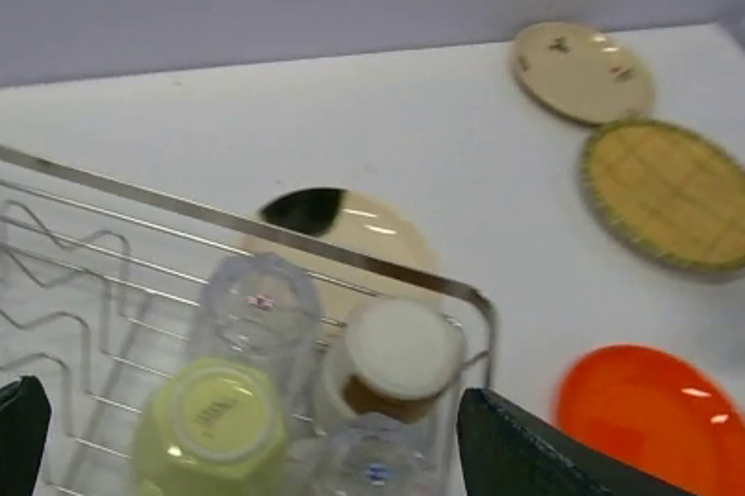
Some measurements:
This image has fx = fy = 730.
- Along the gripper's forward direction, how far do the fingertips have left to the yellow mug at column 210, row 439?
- 8.2 cm
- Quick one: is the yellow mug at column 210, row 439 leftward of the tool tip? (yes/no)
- Yes
